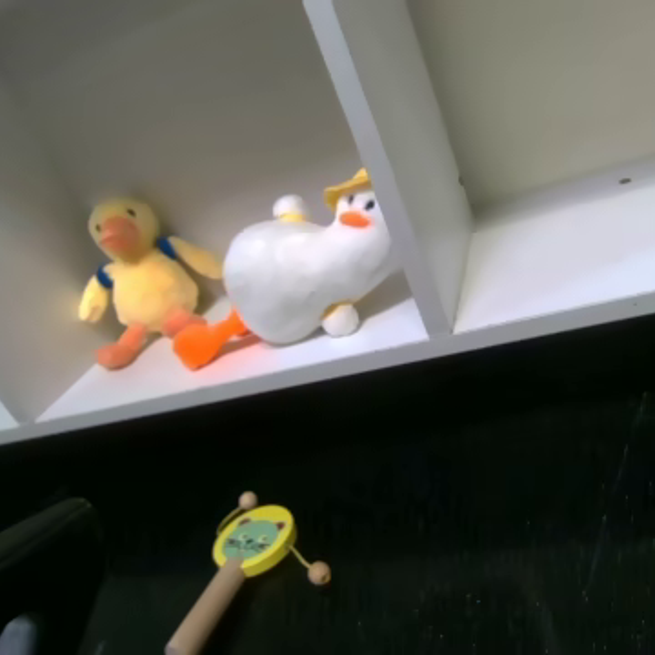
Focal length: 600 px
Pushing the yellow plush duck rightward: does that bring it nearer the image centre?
yes
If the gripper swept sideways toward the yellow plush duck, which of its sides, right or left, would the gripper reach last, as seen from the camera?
left
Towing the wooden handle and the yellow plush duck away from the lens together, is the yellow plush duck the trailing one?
no
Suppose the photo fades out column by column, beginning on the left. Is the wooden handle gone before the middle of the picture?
yes
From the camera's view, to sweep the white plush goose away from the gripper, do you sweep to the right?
no
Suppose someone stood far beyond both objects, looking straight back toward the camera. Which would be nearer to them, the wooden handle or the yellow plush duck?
the yellow plush duck
